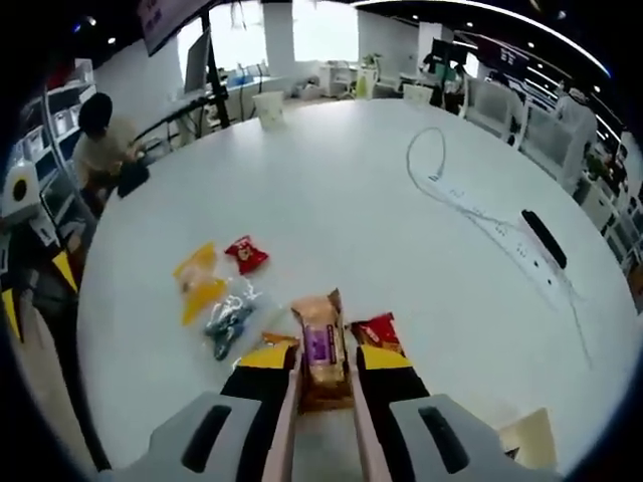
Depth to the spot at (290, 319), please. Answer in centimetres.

15.7

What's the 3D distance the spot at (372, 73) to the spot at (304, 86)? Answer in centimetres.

170.8

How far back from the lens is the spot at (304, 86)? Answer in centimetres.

361.0

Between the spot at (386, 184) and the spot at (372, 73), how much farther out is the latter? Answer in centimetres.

230.1

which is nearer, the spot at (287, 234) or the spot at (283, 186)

spot at (287, 234)

